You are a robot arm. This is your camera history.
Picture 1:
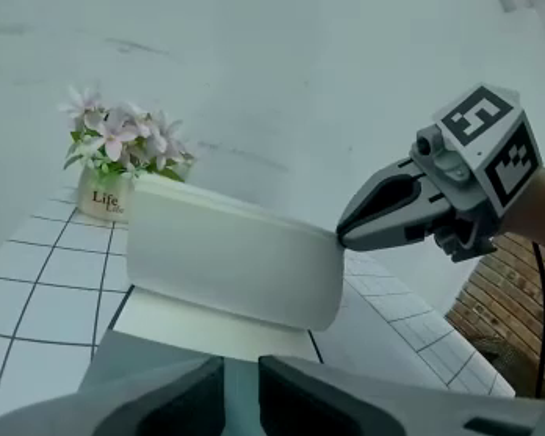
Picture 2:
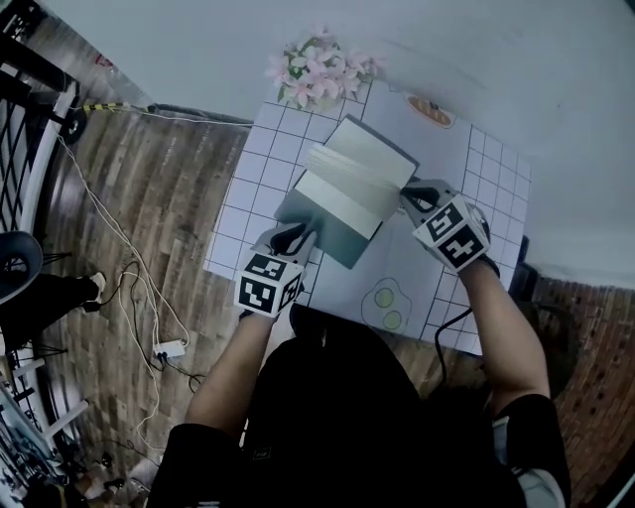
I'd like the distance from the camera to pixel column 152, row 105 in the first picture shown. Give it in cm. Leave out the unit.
41.7
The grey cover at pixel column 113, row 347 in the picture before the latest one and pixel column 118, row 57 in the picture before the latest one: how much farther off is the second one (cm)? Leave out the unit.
20.5
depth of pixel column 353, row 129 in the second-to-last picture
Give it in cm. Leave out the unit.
64.4
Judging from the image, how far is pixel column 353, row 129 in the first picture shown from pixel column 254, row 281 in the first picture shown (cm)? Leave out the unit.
58.1
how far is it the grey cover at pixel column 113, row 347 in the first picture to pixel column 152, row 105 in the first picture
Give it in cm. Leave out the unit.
44.2
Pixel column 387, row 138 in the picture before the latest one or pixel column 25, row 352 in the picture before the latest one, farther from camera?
pixel column 387, row 138 in the picture before the latest one
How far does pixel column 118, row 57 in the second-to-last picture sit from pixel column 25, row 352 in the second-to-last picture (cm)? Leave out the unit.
49.6
